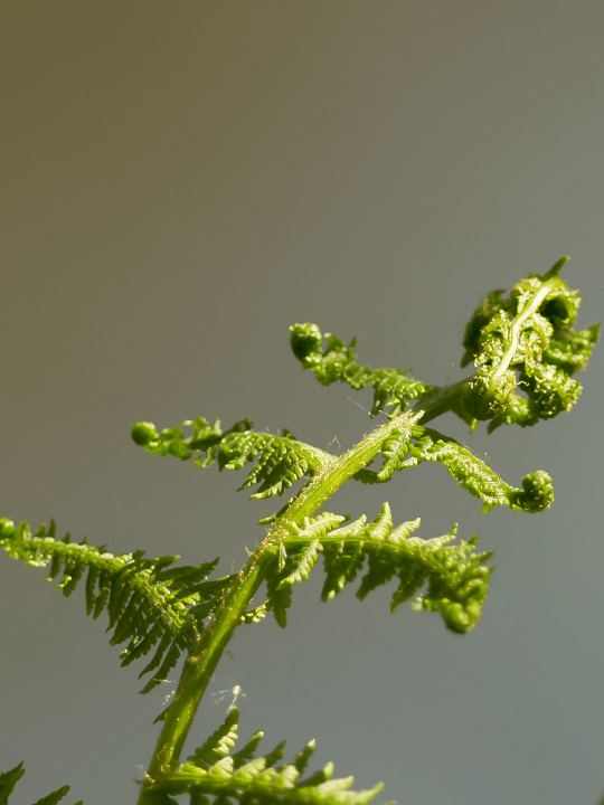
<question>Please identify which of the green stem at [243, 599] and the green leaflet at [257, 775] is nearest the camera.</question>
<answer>That's the green leaflet.</answer>
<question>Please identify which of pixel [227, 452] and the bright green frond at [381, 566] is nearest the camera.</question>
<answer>That's the bright green frond at [381, 566].</answer>
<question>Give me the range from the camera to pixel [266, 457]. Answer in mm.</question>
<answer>That's 217 millimetres.</answer>
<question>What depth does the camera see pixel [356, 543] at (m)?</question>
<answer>Looks like 0.190 metres.</answer>
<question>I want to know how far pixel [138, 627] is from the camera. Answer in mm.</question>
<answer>About 203 millimetres from the camera.</answer>
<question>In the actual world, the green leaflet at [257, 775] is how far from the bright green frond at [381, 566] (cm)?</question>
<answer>Close to 3.9 centimetres.</answer>
